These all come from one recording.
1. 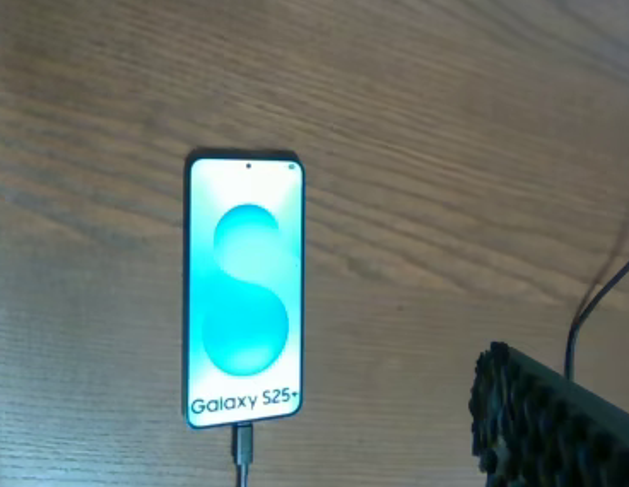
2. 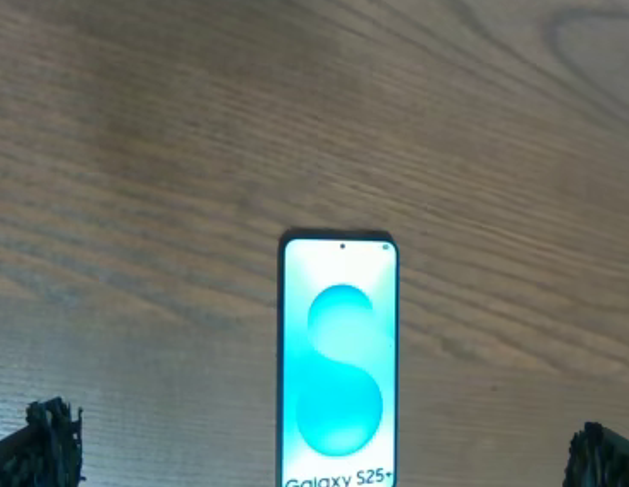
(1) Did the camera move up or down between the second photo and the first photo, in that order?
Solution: down
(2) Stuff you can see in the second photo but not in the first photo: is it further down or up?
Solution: up
